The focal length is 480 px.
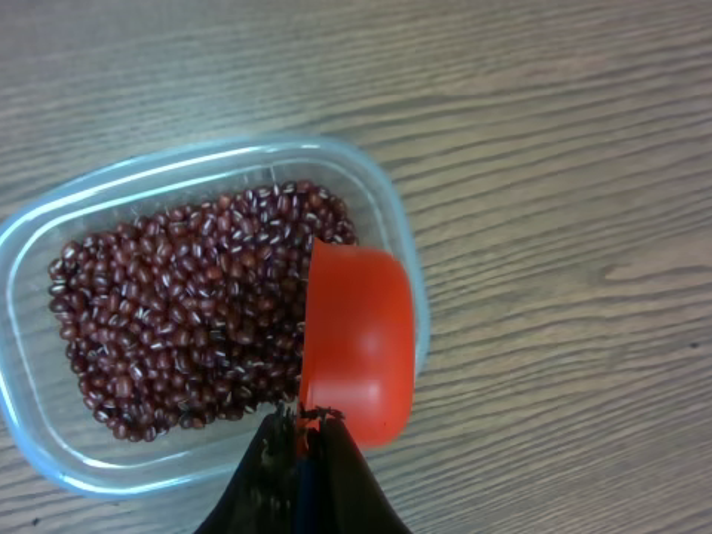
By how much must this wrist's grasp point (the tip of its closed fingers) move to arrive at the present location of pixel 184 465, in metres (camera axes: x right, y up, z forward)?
(-0.057, -0.041, 0.084)

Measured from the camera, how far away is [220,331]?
0.199m

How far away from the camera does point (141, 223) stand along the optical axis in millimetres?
189

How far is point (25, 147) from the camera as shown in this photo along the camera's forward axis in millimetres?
218

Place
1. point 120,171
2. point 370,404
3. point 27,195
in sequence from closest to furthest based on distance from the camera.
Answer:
point 370,404 → point 120,171 → point 27,195

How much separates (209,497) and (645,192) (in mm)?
304

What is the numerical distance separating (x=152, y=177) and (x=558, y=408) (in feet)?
0.839

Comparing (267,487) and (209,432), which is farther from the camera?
(209,432)

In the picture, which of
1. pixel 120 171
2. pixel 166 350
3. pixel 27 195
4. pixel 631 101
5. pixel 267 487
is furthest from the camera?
pixel 631 101

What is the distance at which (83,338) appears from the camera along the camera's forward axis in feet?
0.608

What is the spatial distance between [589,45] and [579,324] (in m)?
0.163

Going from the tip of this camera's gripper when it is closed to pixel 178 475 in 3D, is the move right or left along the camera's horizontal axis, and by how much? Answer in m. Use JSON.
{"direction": "left", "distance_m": 0.058}

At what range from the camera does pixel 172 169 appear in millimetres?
166

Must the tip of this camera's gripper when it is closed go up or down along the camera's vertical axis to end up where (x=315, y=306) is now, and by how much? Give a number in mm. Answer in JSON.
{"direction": "up", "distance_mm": 24}

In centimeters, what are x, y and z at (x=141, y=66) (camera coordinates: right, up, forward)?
(-10.7, 10.0, 23.0)

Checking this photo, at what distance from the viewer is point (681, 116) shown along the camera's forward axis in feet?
1.009

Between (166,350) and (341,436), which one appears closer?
(341,436)

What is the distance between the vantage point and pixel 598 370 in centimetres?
29.8

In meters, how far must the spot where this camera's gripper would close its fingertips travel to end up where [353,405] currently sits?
0.031

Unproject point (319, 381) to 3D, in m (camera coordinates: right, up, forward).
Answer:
(-0.009, -0.029, 0.122)

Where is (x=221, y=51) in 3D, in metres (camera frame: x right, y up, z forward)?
(-0.069, 0.110, 0.239)

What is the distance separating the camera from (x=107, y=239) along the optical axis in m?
0.184

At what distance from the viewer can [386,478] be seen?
0.875 feet

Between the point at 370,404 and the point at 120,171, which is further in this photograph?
the point at 120,171

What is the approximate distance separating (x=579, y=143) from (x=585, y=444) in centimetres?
17.8

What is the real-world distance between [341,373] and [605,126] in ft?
0.831

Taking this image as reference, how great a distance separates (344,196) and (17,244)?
125 mm
